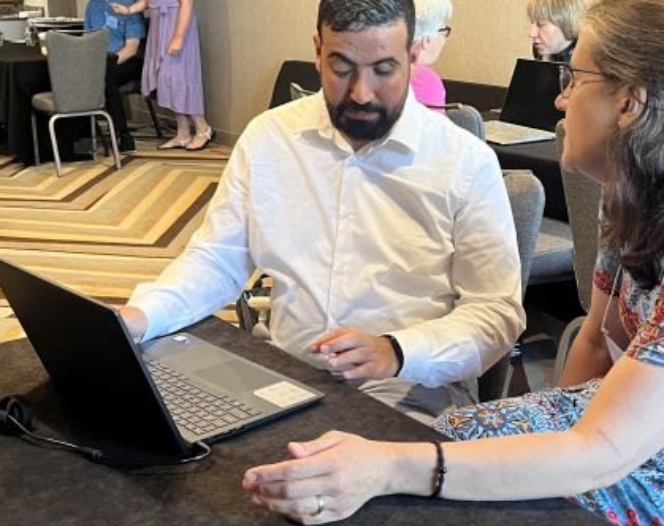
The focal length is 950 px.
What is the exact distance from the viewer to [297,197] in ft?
5.76

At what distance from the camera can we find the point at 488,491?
38.8 inches

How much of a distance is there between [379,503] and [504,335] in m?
0.67

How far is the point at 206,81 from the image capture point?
7.95 m

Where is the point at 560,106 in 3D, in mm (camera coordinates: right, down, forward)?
(314, -215, 1287)

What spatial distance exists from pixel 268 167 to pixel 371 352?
53 centimetres

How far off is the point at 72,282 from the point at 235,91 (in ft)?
12.0

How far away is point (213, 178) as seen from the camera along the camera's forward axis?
6.44 m

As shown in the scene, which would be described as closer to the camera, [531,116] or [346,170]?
[346,170]

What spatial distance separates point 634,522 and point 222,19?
22.8 ft

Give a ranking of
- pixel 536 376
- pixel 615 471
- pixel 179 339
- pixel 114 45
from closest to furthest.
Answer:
1. pixel 615 471
2. pixel 179 339
3. pixel 536 376
4. pixel 114 45

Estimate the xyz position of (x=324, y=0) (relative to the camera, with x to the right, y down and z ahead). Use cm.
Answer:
(-1, -46, 166)

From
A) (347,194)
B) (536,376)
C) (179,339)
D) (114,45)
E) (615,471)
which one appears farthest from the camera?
(114,45)

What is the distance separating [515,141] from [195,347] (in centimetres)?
229

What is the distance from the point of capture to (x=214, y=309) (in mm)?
1661

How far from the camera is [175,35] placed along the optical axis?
7208 mm

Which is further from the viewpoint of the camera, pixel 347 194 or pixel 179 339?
pixel 347 194

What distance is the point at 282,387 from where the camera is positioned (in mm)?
1258

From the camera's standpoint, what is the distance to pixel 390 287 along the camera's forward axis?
171cm

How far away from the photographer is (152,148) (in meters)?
7.55

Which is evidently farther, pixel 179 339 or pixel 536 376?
pixel 536 376

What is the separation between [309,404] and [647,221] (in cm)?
48

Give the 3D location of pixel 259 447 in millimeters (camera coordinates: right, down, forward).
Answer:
(-85, 217, 1117)
